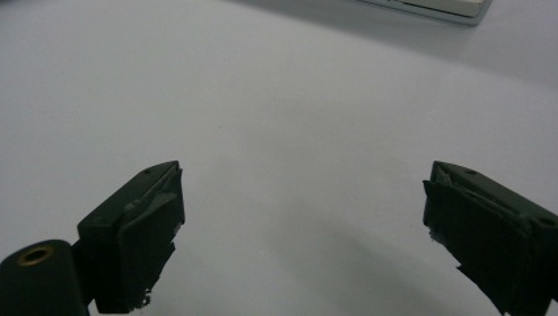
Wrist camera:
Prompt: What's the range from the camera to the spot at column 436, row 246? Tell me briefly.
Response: Depth: 5.0 inches.

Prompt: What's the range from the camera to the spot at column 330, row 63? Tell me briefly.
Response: Depth: 7.8 inches.

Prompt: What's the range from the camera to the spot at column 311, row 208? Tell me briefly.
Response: Depth: 5.6 inches.

